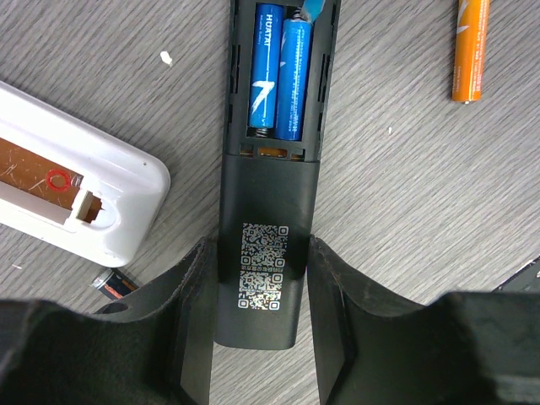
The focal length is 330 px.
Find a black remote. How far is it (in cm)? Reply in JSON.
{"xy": [269, 190], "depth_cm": 13.1}
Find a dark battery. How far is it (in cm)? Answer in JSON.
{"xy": [113, 285], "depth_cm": 14.6}
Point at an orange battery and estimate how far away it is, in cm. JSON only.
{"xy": [469, 51], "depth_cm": 12.9}
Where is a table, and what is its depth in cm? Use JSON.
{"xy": [405, 186], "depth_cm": 15.2}
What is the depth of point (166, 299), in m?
0.079
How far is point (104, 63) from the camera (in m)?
0.126
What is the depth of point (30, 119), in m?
0.114
